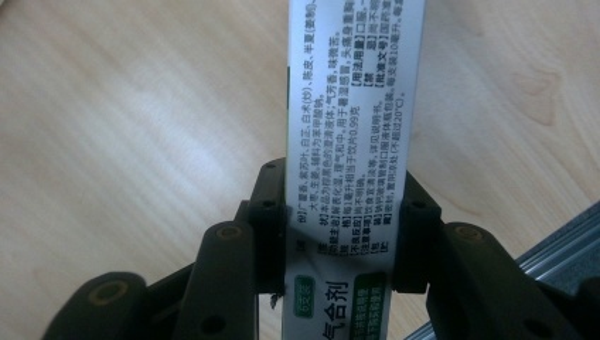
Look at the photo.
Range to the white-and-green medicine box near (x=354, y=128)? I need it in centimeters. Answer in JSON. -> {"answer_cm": 7.1}
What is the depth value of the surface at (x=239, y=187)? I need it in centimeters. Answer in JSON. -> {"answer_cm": 17.9}
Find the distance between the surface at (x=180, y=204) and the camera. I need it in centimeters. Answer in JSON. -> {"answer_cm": 18.1}
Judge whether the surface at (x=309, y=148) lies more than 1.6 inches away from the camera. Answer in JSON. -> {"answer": true}
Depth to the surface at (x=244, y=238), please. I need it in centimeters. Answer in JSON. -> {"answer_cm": 7.0}
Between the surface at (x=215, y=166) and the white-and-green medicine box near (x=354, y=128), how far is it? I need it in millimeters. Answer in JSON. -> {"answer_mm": 121}
